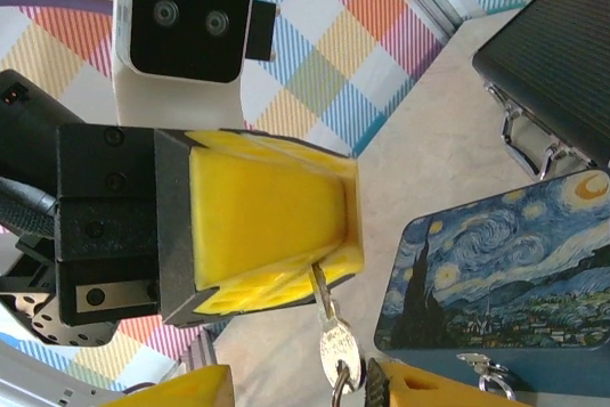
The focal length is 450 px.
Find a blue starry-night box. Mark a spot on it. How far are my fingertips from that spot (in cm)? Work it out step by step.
Where the fingertips would meet: at (300, 388), depth ≈ 9.3 cm
Blue starry-night box: at (535, 277), depth ≈ 27.9 cm
Forward = object depth - fingertip depth = 27.9 - 9.3 = 18.6 cm
Right of the fingertips ≈ 15.0 cm
Down from the fingertips ≈ 0.1 cm
Total distance = √(forward² + right² + down²) = √(18.6² + 15.0² + 0.1²) = 23.9 cm
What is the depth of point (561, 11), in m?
0.442
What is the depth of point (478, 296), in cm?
30.4
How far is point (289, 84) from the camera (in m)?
0.787
